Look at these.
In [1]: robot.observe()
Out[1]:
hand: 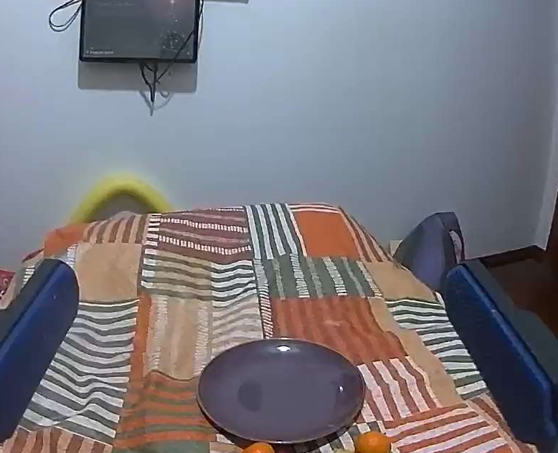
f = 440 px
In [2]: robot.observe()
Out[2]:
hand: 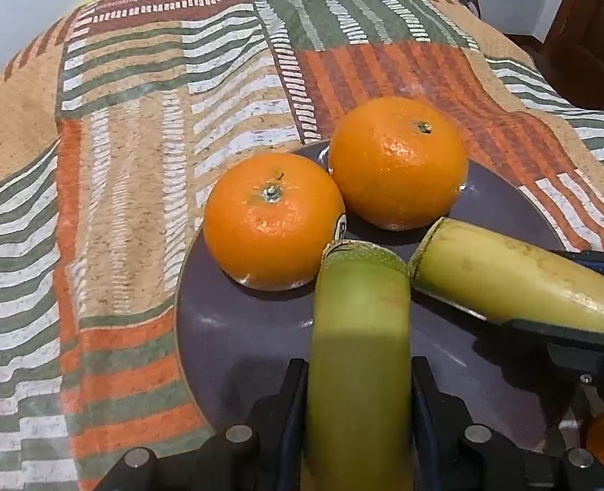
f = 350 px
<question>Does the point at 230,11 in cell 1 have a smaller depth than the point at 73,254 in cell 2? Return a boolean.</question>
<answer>false</answer>
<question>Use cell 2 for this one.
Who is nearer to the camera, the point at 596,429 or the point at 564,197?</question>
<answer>point at 596,429</answer>
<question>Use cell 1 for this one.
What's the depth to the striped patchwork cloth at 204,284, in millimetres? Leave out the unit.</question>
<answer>728</answer>
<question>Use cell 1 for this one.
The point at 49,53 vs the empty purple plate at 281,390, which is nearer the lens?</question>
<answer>empty purple plate at 281,390</answer>
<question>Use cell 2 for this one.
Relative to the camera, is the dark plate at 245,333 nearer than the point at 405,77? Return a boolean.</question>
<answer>true</answer>
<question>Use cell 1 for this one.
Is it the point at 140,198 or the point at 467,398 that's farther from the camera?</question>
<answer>point at 140,198</answer>
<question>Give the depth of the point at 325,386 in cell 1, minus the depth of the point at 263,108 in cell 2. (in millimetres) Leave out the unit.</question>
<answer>298</answer>
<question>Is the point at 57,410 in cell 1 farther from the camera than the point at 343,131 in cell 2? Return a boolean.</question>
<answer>true</answer>
